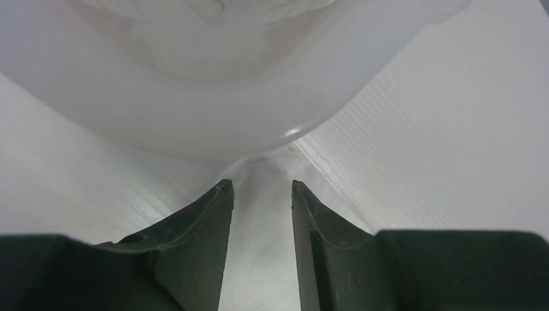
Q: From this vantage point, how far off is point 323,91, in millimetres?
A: ~161 mm
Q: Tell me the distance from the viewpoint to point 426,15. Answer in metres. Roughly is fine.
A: ~0.17 m
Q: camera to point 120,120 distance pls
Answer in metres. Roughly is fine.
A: ~0.14 m
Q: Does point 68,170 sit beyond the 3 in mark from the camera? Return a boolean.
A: true
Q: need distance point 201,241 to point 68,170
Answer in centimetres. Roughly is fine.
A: ~10 cm
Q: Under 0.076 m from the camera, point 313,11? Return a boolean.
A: false
